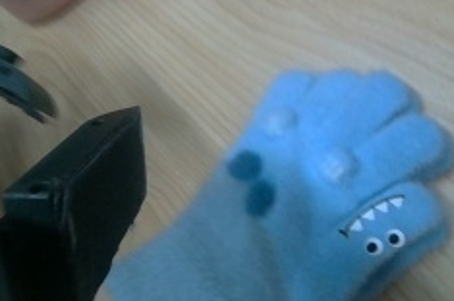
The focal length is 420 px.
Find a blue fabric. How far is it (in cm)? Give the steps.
Location: (313, 218)
Opposite edges: (219, 170), (369, 300)
Span in the image = √((369 − 219)² + (300 − 170)²) = 198 px
Actual span ≈ 7.1 cm
Distance = focal length × actual span / span in the image = 420 × 7.1 / 198 = 15.1 cm
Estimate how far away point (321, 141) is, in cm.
16.7
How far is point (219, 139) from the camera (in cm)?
19.7
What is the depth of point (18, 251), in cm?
6.5
